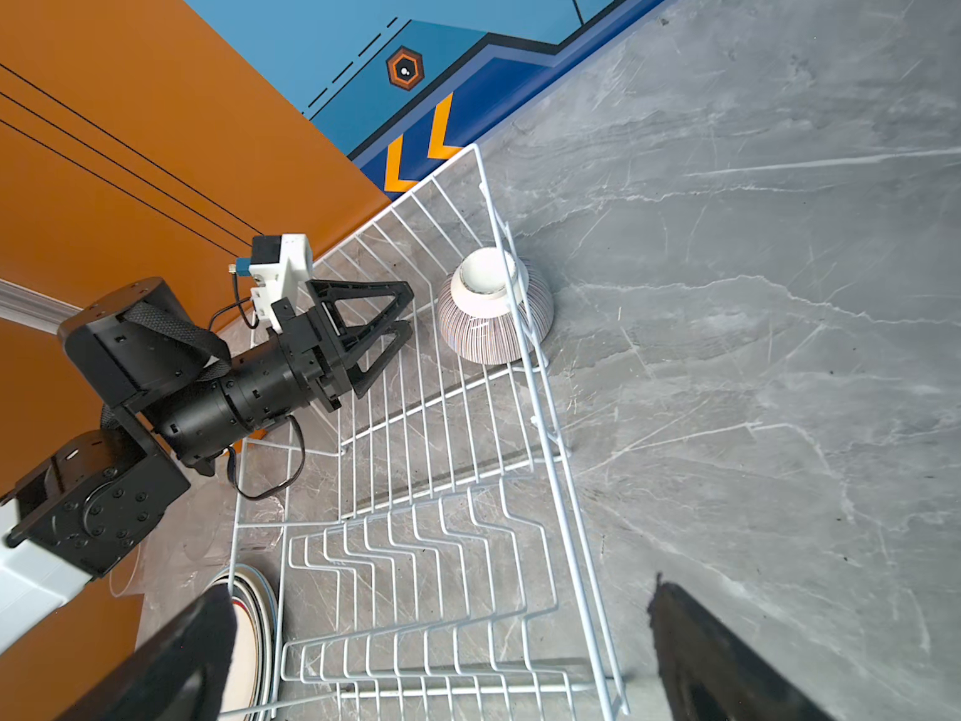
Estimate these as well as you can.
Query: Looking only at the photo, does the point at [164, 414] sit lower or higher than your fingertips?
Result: Higher
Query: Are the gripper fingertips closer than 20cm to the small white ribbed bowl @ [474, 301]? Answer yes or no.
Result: No
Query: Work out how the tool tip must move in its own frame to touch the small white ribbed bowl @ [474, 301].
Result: Right 3.2cm, then down 3.1cm, then forward 28.5cm
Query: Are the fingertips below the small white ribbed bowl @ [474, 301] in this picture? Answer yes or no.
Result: Yes
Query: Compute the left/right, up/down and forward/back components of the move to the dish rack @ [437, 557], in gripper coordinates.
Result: Left 0.1cm, then down 24.1cm, then forward 21.5cm
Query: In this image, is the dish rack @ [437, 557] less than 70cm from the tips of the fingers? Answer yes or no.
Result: Yes
